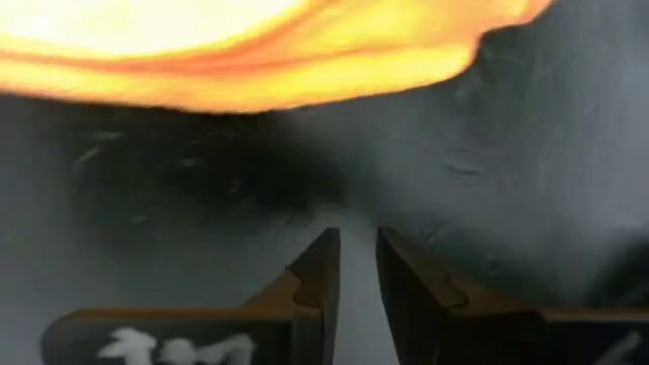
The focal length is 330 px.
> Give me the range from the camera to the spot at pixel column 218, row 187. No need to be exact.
approximately 10 cm
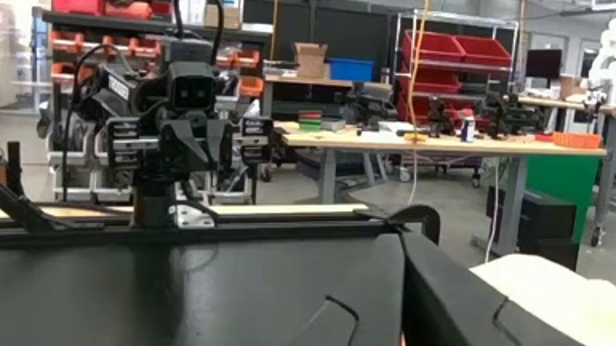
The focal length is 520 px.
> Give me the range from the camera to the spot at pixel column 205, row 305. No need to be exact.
approximately 56 cm
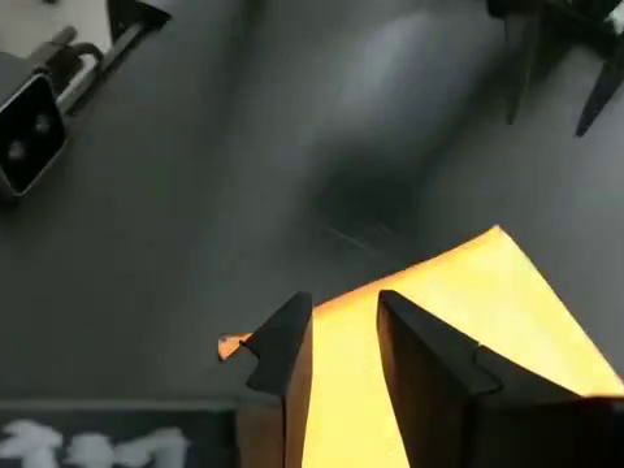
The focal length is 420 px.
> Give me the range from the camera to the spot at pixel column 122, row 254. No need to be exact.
approximately 19 cm
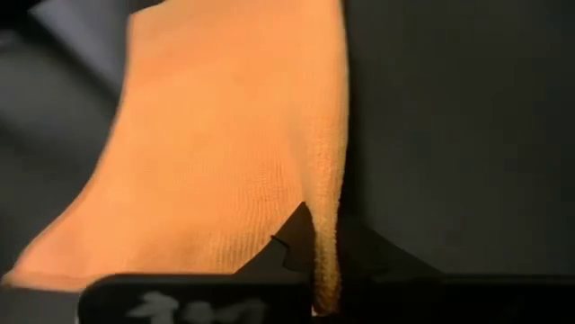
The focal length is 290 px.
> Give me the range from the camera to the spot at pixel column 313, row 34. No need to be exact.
approximately 16 cm
